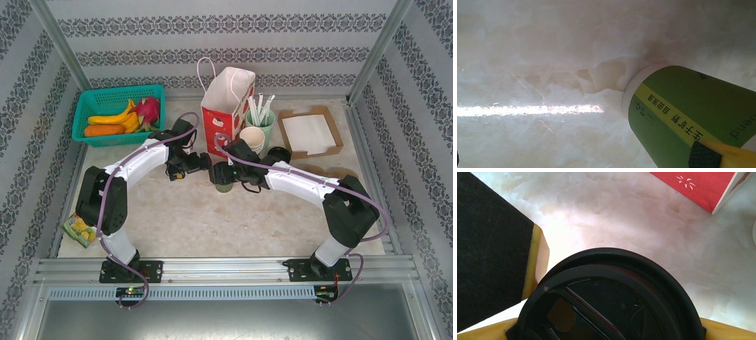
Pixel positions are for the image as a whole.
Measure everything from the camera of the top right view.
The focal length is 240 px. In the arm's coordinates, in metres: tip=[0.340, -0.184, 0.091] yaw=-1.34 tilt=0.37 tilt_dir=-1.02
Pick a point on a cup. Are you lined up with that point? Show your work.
Cup: at (690, 111)
Spot straight below the gripper: (534, 79)
Gap right in the image ~ 0.074 m
Gap up in the image ~ -0.005 m
Image right, in the arm's axes = (cos(yaw), sin(yaw)) = (cos(-1.34), sin(-1.34)) = (0.229, -0.973)
Image up, in the arm's axes = (-sin(yaw), cos(yaw)) = (0.973, 0.229)
Move = gap right * image right + gap up * image up = 0.074 * (0.229, -0.973) + (-0.005) * (0.973, 0.229) = (0.012, -0.073) m
Target = tip + move = (0.340, -0.184) + (0.012, -0.073) = (0.352, -0.257) m
Length of the move = sqrt(0.012**2 + (-0.073)**2) = 0.074 m
Lined up (within 0.02 m)? 0.074 >= 0.02, so no
